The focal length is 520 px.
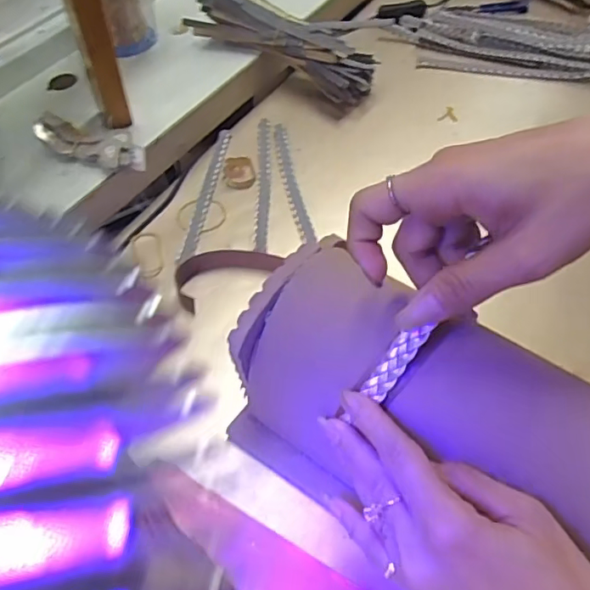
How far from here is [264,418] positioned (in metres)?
0.347

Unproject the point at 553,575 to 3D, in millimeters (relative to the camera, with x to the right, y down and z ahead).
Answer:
(100, 109, 210)

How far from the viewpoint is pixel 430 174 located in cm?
22.7

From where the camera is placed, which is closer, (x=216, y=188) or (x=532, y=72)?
(x=216, y=188)

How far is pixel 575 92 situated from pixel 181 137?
42.2cm

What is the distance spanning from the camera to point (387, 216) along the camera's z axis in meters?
0.243

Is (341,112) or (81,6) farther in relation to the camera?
(341,112)

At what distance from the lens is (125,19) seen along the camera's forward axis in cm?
56.5

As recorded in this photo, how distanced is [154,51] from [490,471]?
1.888 ft

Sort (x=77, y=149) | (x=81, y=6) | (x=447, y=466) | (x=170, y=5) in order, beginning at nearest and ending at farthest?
(x=447, y=466), (x=81, y=6), (x=77, y=149), (x=170, y=5)

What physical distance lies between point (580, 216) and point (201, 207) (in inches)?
13.80

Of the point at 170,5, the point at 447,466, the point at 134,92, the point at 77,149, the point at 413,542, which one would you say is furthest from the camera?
the point at 170,5

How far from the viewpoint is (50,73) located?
1.907 ft

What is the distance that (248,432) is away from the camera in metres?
0.348

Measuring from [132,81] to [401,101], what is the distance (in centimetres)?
30.0

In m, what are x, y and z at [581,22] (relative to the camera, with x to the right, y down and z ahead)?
(0.343, -0.327, 0.647)

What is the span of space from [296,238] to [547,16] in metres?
0.461

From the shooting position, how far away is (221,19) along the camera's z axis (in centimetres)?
57.5

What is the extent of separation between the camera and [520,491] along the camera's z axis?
238 millimetres

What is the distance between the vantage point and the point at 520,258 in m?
0.219

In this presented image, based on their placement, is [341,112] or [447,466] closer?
[447,466]

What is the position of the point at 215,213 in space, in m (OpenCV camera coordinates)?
(-0.076, -0.078, 0.489)

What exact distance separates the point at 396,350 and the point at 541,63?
487 mm
